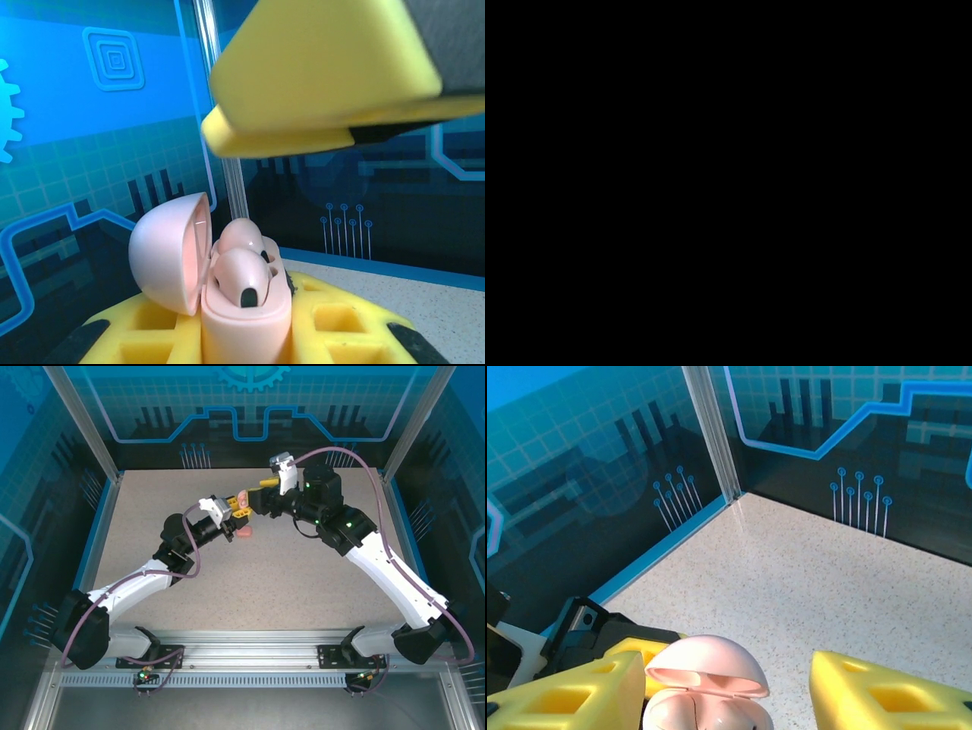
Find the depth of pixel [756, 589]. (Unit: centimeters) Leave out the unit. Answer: 64.2
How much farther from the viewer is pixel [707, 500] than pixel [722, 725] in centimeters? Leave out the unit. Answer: 79.5
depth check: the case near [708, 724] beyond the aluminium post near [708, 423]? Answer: no
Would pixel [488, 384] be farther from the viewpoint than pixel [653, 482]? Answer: no
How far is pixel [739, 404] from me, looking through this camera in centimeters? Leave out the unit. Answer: 72.9
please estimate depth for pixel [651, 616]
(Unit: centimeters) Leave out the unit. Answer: 65.7
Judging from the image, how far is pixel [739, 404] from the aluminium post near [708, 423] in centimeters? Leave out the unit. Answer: 10.6
